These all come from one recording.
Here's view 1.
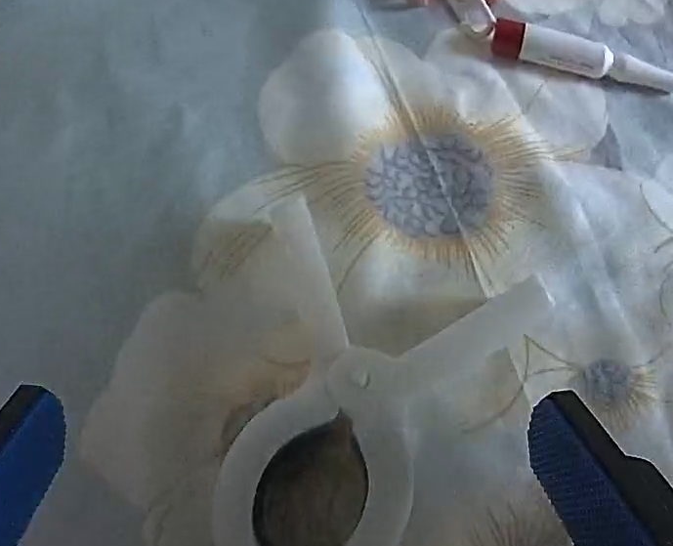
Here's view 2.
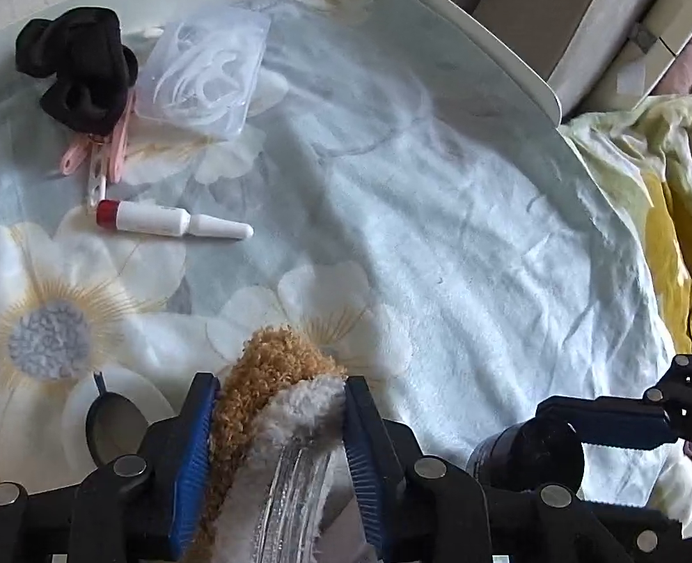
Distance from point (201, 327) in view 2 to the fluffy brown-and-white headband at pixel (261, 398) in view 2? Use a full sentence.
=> As the crow flies, the fluffy brown-and-white headband at pixel (261, 398) in view 2 to point (201, 327) in view 2 is 6.7 cm.
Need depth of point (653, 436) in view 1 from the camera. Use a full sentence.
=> The z-distance from the camera to point (653, 436) in view 1 is 15.8 cm.
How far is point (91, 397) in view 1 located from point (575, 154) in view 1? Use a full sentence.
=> The vector from point (91, 397) in view 1 to point (575, 154) in view 1 has a length of 17.8 cm.
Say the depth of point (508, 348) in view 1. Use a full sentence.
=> The distance from the camera to point (508, 348) in view 1 is 16.6 cm.
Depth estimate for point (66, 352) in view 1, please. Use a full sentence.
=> From the lens, point (66, 352) in view 1 is about 18.1 cm away.
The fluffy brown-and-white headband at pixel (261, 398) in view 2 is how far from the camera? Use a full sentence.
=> The z-distance from the camera to the fluffy brown-and-white headband at pixel (261, 398) in view 2 is 11.6 cm.
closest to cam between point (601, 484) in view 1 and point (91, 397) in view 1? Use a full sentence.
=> The nearer to the camera, of point (601, 484) in view 1 and point (91, 397) in view 1, is point (601, 484) in view 1.
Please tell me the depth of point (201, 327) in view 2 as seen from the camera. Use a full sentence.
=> The distance from the camera to point (201, 327) in view 2 is 17.1 cm.
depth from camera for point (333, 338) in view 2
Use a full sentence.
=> Point (333, 338) in view 2 appears at a camera distance of 18.5 cm.
